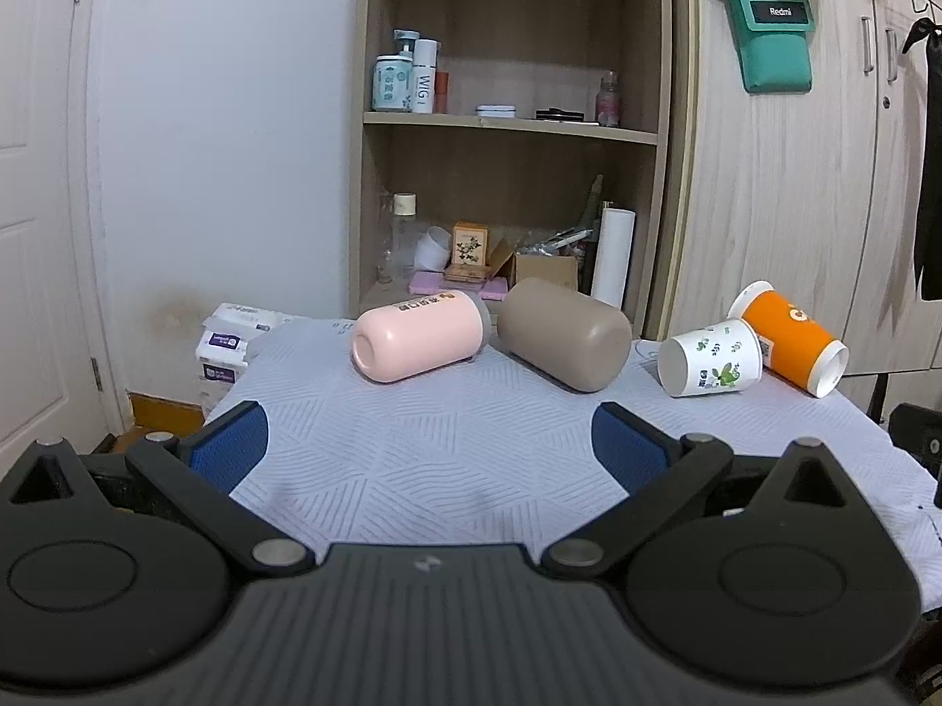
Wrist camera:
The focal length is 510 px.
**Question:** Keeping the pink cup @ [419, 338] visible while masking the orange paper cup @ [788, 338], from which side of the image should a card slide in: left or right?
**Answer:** right

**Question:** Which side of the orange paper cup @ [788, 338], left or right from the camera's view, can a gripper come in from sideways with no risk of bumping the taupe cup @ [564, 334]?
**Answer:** right

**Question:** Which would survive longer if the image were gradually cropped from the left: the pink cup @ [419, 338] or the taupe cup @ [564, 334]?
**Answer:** the taupe cup

